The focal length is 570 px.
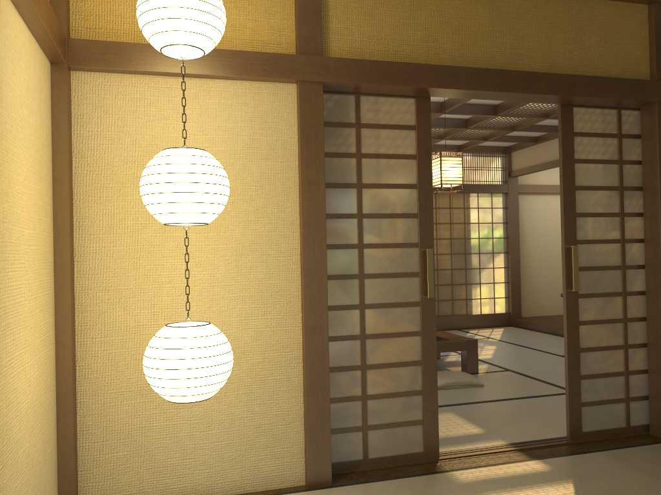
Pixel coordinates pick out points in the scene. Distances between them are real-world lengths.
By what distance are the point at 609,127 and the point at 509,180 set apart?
5.74 meters

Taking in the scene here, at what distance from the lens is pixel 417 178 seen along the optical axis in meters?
3.50

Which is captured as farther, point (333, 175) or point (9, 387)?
point (333, 175)

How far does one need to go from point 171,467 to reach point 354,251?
60.8 inches

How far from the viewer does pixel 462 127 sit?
7615 millimetres

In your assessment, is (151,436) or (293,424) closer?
(151,436)

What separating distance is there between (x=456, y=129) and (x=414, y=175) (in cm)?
473

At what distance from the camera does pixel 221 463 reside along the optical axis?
3.05m

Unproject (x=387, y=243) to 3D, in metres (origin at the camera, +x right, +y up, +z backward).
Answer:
(0.34, 0.03, -3.45)

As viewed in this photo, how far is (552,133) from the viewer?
27.6ft

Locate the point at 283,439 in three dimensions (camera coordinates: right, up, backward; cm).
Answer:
(-26, -105, -313)

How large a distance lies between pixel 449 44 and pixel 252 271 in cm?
180

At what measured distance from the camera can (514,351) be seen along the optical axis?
7.11 m

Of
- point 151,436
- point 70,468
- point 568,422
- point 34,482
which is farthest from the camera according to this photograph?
point 568,422

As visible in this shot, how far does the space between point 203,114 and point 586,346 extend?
2854mm

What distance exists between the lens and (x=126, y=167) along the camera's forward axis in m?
2.94

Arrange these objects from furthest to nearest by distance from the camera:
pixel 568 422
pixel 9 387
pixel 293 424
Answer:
pixel 568 422 → pixel 293 424 → pixel 9 387

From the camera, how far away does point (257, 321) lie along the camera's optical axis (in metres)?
3.11

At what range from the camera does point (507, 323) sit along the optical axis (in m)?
9.51

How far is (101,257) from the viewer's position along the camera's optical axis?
9.53ft

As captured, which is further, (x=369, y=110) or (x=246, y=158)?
(x=369, y=110)

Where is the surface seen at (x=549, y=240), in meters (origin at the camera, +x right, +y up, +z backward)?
(3.75, 0.13, -9.79)

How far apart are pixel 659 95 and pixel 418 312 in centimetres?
216
